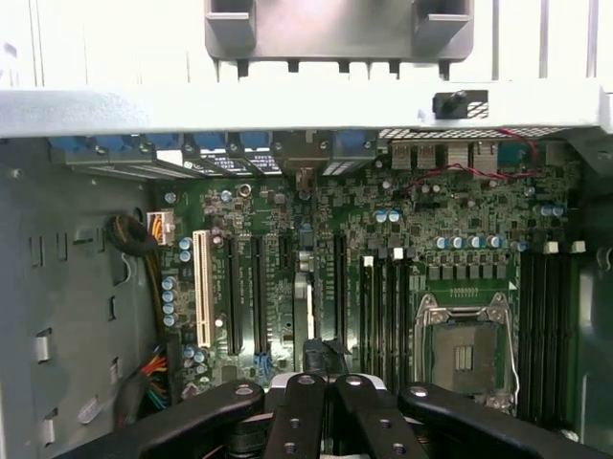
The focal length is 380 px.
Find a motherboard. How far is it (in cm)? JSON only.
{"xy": [393, 262], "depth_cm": 27.8}
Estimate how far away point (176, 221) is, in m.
0.282
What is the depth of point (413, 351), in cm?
29.0
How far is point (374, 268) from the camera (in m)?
0.275
